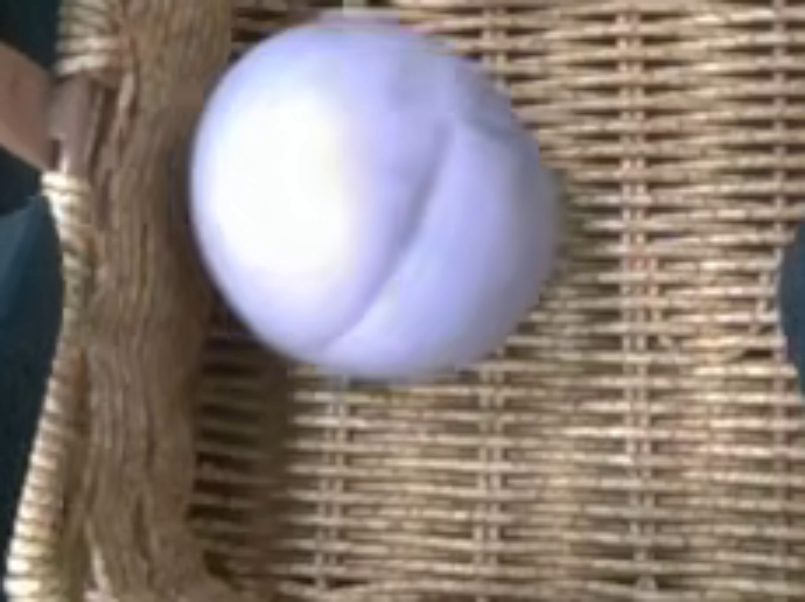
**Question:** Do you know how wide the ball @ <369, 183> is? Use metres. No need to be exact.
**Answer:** around 0.07 m

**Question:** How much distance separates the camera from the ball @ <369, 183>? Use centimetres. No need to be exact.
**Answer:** around 19 cm

